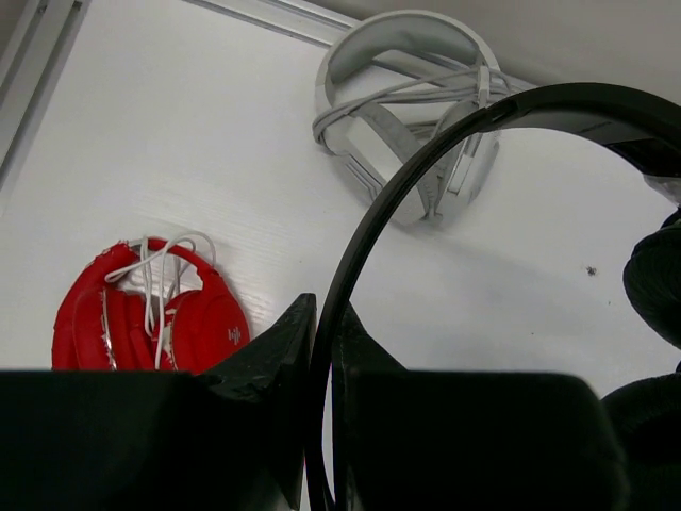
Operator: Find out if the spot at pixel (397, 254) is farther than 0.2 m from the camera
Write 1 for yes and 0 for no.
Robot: 1
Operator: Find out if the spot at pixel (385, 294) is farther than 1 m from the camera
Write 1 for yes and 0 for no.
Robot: 0
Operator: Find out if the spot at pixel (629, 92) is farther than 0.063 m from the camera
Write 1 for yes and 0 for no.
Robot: 1
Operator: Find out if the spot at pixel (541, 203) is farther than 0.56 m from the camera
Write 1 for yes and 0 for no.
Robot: 0
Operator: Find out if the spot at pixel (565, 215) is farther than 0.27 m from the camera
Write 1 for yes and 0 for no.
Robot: 1
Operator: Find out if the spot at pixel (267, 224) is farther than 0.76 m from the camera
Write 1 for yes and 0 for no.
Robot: 0
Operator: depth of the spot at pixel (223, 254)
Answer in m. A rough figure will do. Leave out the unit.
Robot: 0.40
